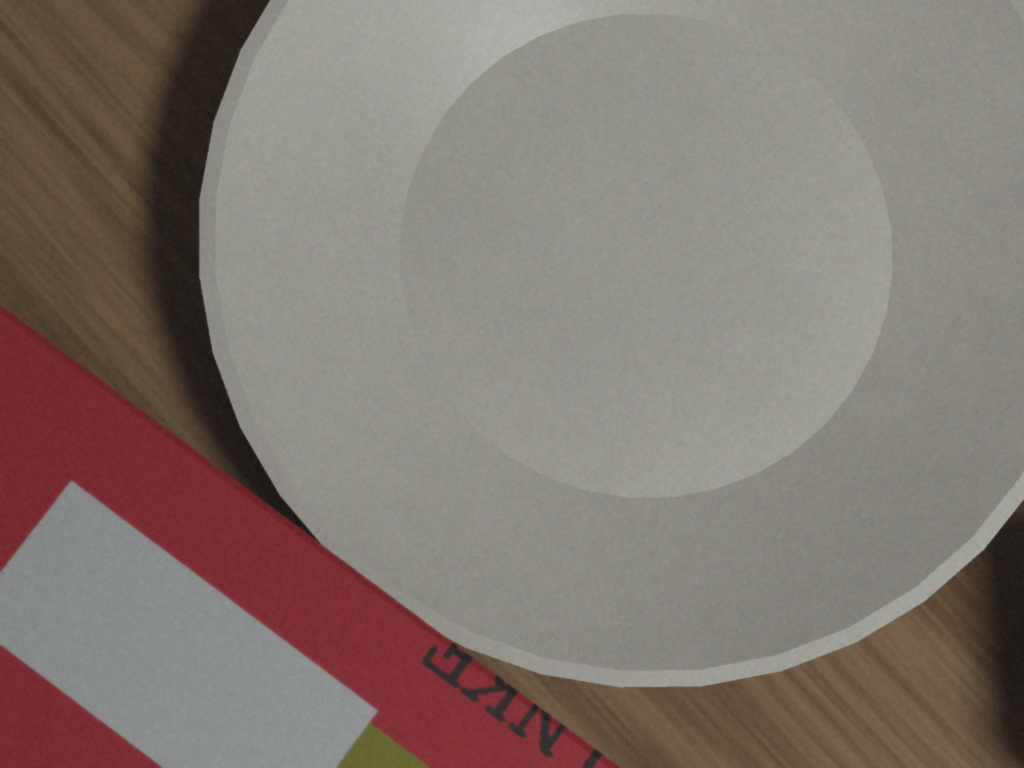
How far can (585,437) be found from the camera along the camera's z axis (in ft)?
1.759

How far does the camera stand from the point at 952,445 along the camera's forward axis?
52.5 cm

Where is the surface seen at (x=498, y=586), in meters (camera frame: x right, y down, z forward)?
(-0.002, 0.037, 0.519)

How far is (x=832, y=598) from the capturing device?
1.694 feet

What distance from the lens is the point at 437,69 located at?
543 millimetres

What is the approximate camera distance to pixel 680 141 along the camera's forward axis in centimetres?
54.5

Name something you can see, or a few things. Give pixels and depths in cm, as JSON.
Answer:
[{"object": "plate", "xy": [630, 312], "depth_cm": 54.0}]

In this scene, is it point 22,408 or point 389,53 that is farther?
point 389,53

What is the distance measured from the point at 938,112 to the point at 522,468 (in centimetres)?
10.5

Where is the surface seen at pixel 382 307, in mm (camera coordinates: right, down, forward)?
(-25, -15, 537)

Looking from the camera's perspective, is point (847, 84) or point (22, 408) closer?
point (22, 408)

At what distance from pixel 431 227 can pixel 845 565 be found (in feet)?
0.336

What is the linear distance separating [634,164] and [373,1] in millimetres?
59

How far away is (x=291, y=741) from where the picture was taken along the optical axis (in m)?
0.313

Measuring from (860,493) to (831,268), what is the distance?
0.045 meters

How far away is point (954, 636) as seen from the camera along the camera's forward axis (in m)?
0.535

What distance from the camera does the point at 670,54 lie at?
54.7 cm

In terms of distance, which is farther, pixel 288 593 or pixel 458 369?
pixel 458 369
